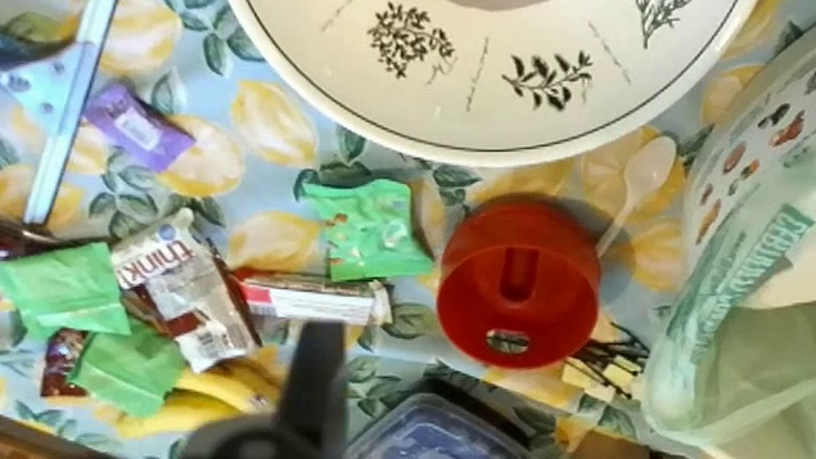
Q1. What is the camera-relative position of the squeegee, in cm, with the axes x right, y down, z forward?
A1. -25.9, -13.8, 71.2

